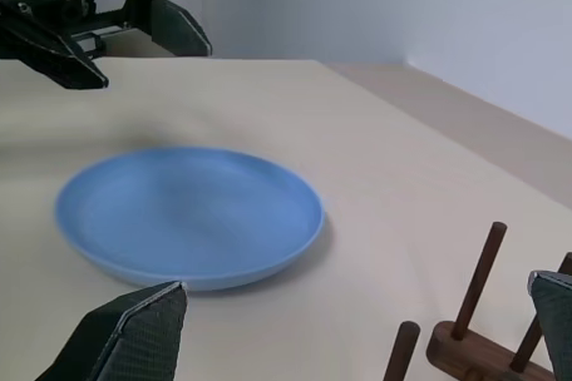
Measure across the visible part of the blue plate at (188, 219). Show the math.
Real size ≈ 18.0 cm
Edge pixels: (57, 219), (324, 219)
Size in the image = 324 − 57 = 267 px
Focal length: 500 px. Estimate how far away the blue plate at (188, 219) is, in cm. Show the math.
Distance from the camera = focal length × real size ÷ size in the image = 500 × 18.0 ÷ 267 = 33.7 cm
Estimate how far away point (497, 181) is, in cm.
51.7
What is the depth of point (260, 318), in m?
0.296
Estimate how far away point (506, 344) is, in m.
0.311
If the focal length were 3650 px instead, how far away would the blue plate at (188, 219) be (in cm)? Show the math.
Distance from the camera = focal length × real size ÷ size in the image = 3650 × 18.0 ÷ 267 = 246.1 cm
